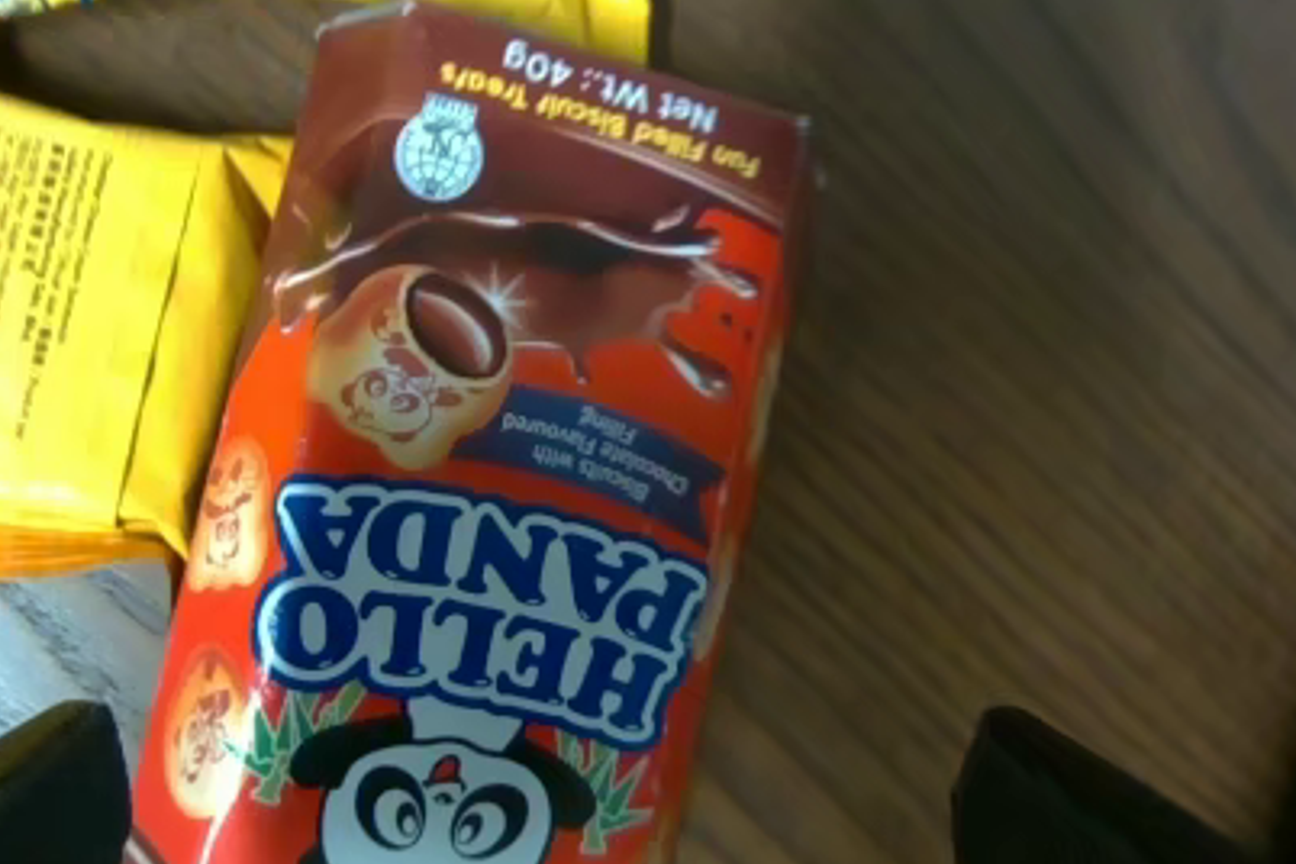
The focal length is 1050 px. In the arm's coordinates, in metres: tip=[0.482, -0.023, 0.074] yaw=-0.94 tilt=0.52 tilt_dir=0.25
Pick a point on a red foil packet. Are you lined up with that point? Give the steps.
Red foil packet: at (478, 491)
Where the gripper would land: (459, 660)
Error right in the image ~ 0.002 m
Error up in the image ~ 0.022 m
Image right, in the arm's axes = (cos(yaw), sin(yaw)) = (cos(-0.94), sin(-0.94)) = (0.590, -0.808)
Image up, in the arm's axes = (-sin(yaw), cos(yaw)) = (0.808, 0.590)
Move = error right * image right + error up * image up = 0.002 * (0.590, -0.808) + 0.022 * (0.808, 0.590) = (0.019, 0.011) m
Target = tip + move = (0.482, -0.023) + (0.019, 0.011) = (0.501, -0.012) m
Length of the move = sqrt(0.019**2 + 0.011**2) = 0.022 m
Lined up (within 0.02 m)? 0.022 >= 0.02, so no
